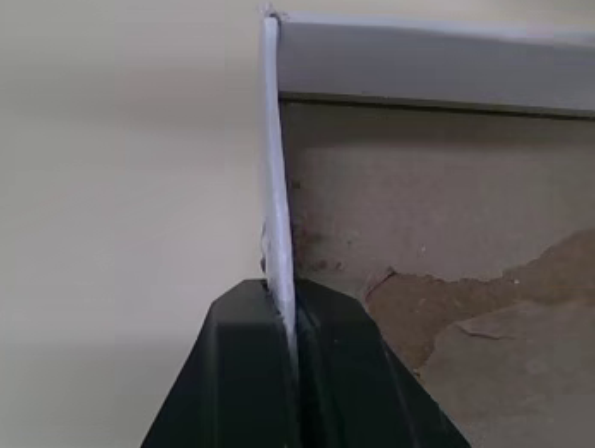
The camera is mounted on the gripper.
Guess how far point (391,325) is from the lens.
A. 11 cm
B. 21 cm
A. 11 cm
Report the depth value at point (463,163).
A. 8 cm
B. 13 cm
B. 13 cm
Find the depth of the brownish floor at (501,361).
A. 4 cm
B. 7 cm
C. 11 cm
C. 11 cm
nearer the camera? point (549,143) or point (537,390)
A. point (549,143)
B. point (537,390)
B. point (537,390)
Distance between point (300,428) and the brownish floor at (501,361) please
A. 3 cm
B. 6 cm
B. 6 cm
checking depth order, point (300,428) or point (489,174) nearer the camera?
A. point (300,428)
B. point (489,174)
A. point (300,428)
